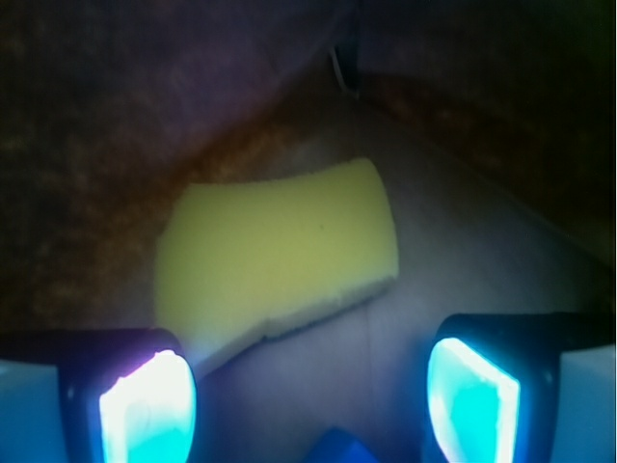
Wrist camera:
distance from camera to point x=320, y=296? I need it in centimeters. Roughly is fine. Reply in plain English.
Looks like 10 cm.
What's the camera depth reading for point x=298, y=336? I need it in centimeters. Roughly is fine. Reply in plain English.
Roughly 10 cm from the viewpoint.
